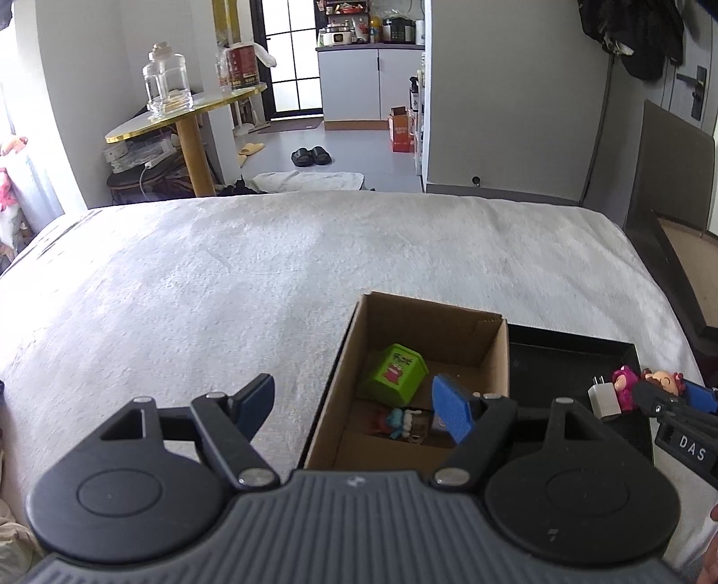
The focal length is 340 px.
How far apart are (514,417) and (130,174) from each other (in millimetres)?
1675

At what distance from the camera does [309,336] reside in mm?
443

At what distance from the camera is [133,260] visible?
62.4 cm

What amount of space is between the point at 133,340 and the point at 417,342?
1.432ft

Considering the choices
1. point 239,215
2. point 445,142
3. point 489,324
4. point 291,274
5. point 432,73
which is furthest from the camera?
point 445,142

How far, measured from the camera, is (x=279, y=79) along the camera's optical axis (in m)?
2.679

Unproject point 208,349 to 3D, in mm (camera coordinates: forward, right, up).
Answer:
(432, -203, -71)

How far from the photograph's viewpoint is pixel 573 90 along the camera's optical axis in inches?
43.76

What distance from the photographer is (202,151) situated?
38.28 inches

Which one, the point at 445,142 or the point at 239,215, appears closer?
the point at 239,215

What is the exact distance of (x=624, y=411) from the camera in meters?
0.298

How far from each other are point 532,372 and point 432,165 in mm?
1435

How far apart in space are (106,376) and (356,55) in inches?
104.67

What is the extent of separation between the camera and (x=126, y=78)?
1178 mm

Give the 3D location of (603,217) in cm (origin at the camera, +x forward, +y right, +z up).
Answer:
(63.3, 61.2, 20.0)

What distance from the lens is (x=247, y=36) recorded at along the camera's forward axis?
7.625 ft

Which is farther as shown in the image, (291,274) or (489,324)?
(291,274)

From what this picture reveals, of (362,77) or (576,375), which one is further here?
(362,77)

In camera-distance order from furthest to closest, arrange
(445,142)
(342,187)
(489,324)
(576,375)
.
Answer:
(342,187), (445,142), (576,375), (489,324)

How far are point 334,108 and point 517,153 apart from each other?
5.511 feet

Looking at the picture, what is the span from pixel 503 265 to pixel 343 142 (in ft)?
6.981

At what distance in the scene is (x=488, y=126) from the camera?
136.7cm

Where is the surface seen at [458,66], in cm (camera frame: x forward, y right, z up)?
(118.5, 46.9, 104.6)
